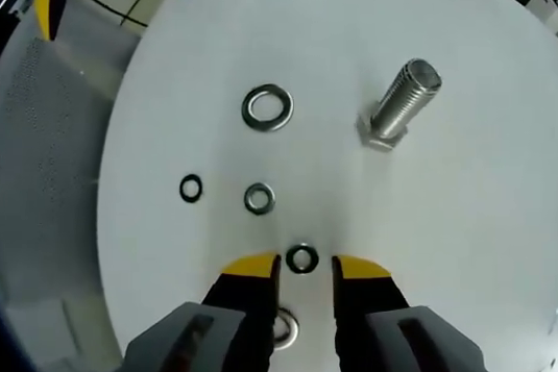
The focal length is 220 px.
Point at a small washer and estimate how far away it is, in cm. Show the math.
Pixel: (259, 197)
Edges: (259, 182), (259, 215)
Span in the image = 215 - 182 = 33 px
Actual span ≈ 1.9 cm
Depth = focal length · actual span / span in the image = 220 · 1.9 / 33 = 12.7 cm
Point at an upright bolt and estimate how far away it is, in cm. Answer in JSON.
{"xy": [403, 103], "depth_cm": 9.1}
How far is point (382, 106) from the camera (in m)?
0.11
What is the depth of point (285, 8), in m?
0.17
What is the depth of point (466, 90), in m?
0.15
